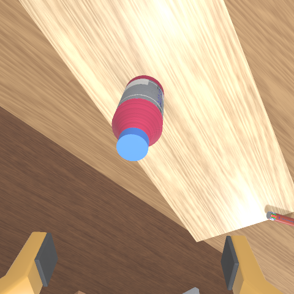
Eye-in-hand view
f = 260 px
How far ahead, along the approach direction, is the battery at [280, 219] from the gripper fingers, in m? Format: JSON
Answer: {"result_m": 0.234}
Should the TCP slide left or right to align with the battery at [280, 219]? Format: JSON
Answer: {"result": "right"}
